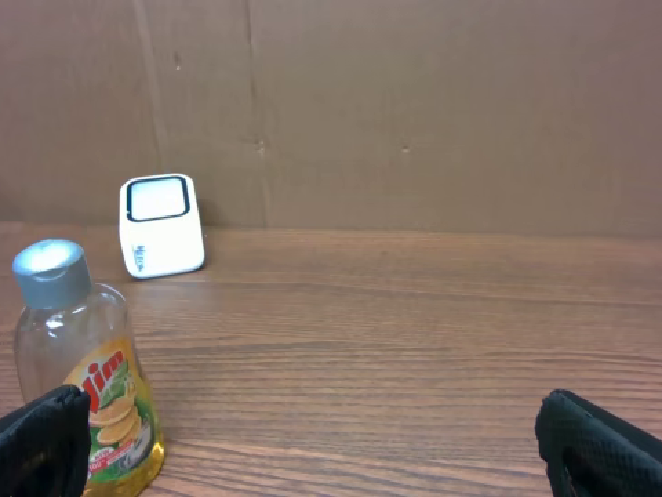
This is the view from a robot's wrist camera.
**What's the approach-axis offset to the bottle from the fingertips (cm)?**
11.3 cm

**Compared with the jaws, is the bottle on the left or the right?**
Left

